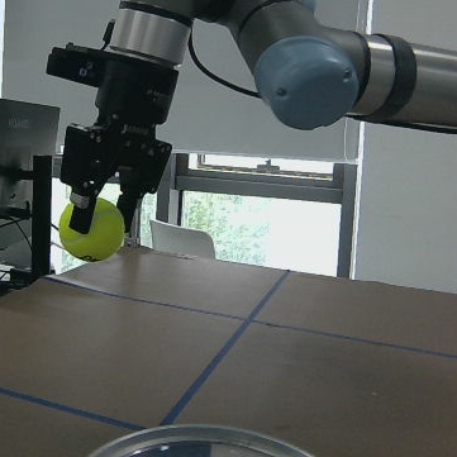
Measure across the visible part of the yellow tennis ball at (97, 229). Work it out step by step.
Real size ~ 6.2 cm
Edges: (59, 237), (123, 224)
Size in pixels = sqrt((123 - 59)**2 + (237 - 224)**2) = 65 px
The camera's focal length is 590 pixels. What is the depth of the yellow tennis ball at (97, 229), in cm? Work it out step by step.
Depth = focal length * real size / size in pixels = 590 * 6.2 / 65 = 56.3 cm
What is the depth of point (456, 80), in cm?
55.5
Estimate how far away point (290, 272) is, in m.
1.290
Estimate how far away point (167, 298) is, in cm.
104.0
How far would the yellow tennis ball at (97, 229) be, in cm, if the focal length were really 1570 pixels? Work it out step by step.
Depth = focal length * real size / size in pixels = 1570 * 6.2 / 65 = 149.8 cm
